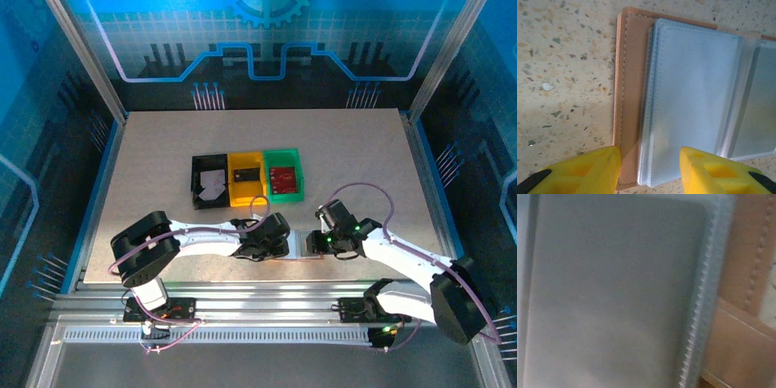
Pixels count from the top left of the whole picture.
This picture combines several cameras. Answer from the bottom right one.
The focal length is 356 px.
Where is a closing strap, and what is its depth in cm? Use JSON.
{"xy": [747, 353], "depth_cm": 10.4}
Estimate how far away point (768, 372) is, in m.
0.103
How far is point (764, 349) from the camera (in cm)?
10.3
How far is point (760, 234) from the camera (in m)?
0.098
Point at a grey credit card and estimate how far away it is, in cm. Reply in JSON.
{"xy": [615, 317], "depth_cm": 10.7}
